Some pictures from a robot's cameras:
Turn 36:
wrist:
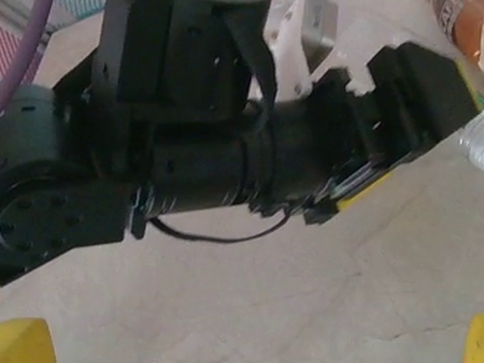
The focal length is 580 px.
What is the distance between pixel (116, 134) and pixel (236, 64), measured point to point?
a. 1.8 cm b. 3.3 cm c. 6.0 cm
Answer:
c
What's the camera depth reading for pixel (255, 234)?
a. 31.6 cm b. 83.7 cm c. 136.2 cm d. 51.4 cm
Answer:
d
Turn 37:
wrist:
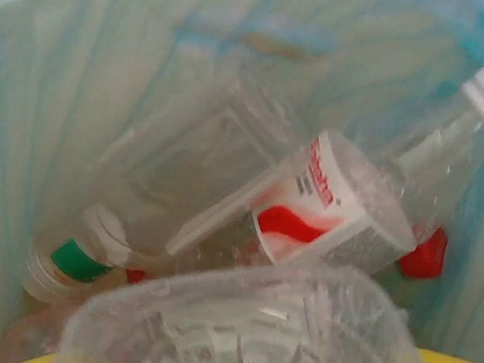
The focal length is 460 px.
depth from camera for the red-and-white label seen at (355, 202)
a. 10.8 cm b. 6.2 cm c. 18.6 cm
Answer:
c
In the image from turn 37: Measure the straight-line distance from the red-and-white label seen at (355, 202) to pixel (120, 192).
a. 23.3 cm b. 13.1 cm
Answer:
b
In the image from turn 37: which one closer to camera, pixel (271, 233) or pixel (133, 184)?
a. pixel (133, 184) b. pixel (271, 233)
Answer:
b
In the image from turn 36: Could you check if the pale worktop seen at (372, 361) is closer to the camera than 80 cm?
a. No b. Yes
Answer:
b
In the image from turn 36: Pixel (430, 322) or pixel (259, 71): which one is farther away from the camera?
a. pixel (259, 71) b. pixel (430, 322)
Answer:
b
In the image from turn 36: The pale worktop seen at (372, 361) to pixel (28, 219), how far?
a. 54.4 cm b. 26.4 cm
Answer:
b
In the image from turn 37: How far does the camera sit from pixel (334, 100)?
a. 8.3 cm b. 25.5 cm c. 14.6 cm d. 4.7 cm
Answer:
b
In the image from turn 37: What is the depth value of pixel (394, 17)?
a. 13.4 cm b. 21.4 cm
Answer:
b
